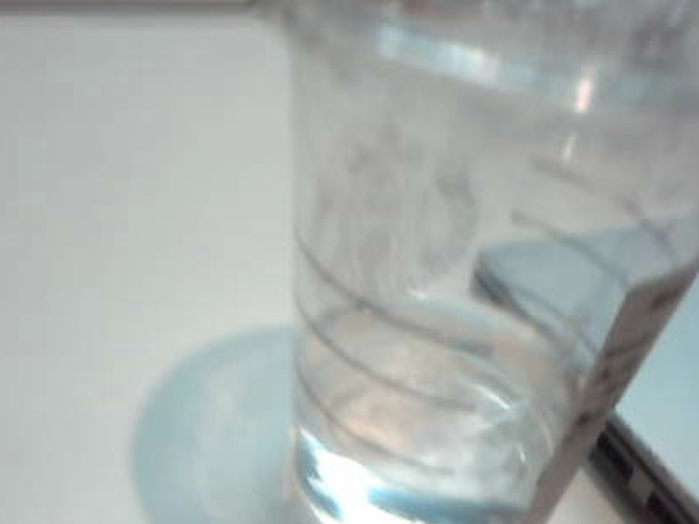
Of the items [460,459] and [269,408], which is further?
[269,408]

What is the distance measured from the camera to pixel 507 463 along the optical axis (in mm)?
142

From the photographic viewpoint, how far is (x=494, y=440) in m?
0.139

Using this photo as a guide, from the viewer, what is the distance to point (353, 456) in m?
0.149

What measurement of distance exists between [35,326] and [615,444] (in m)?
0.171

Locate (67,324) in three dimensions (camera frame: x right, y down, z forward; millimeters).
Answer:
(-87, 19, 238)

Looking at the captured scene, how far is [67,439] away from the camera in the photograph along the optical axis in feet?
0.660

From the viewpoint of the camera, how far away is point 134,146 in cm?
33.9

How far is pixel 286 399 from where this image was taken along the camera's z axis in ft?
0.734

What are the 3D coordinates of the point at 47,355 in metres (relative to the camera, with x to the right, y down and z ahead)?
(-0.089, 0.027, 0.225)

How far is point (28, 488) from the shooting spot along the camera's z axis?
18.7cm

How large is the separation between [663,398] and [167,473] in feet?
0.443

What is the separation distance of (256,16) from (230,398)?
1.086 feet

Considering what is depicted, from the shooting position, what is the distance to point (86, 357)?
0.228m

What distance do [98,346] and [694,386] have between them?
0.173 meters

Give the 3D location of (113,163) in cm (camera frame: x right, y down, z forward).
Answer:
(-9.7, -4.0, 32.3)

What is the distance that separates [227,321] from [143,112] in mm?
158

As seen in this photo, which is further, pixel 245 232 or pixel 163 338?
pixel 245 232

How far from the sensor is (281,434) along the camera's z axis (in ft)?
0.697

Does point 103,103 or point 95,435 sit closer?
point 95,435

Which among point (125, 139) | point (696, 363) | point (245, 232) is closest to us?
point (696, 363)

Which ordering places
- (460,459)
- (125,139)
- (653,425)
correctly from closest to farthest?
(460,459) → (653,425) → (125,139)

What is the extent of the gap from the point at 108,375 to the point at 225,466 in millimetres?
48
